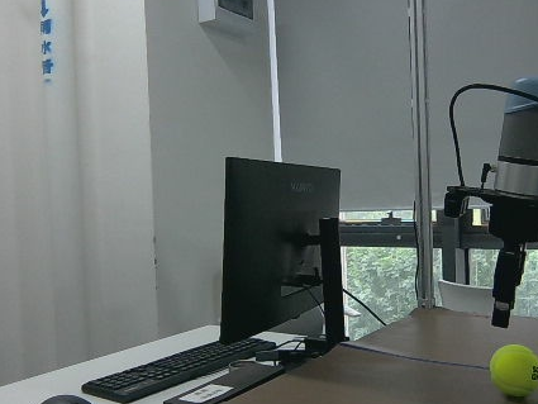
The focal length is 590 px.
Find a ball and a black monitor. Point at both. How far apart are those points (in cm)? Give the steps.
Ball: at (514, 365), depth ≈ 77.8 cm
Black monitor: at (281, 207), depth ≈ 114.0 cm
Difference in the image plane ≈ 40.9 cm
Depth difference = 114.0 − 77.8 = 36.2 cm
Distance = √(difference in the image plane² + depth difference²) = √(40.9² + 36.2²) = 54.6 cm
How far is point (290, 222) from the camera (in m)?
1.18
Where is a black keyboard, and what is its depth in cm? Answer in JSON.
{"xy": [123, 386], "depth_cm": 114.4}
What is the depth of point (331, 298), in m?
1.20
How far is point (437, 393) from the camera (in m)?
0.81
